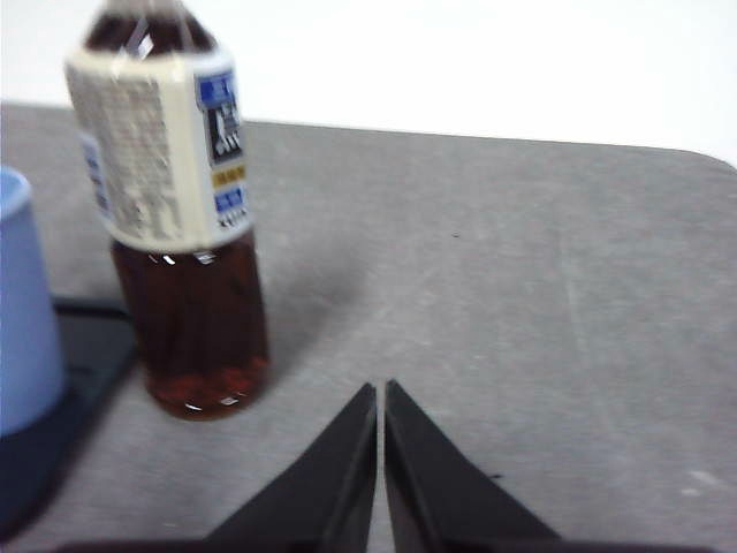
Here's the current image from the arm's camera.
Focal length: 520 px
Question: Which one is less deep in the scene, the spot at pixel column 492, row 69 or the spot at pixel column 127, row 535?
Answer: The spot at pixel column 127, row 535, I think.

Question: So how far away from us is the spot at pixel column 194, row 180 in this picture (centimetres)?
Answer: Roughly 19.7 cm from the viewpoint.

Question: Estimate the true distance between the spot at pixel column 127, row 535 and the spot at pixel column 45, row 524. Use centimetres.
Answer: Straight line: 3.5 cm.

Question: Distance from camera: which is greater, the spot at pixel column 340, row 379 or the spot at pixel column 45, row 524?
Answer: It would be the spot at pixel column 340, row 379.

